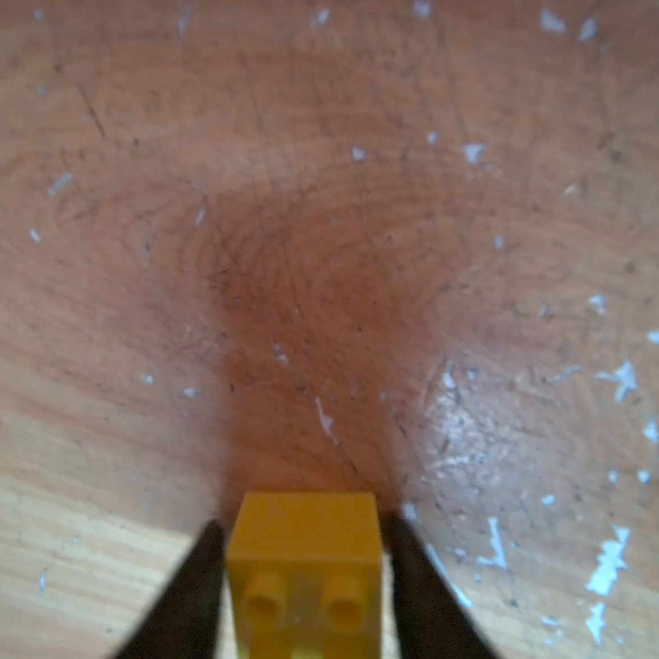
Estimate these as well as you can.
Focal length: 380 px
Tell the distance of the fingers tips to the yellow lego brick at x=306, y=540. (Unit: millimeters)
Looks like 17 mm.
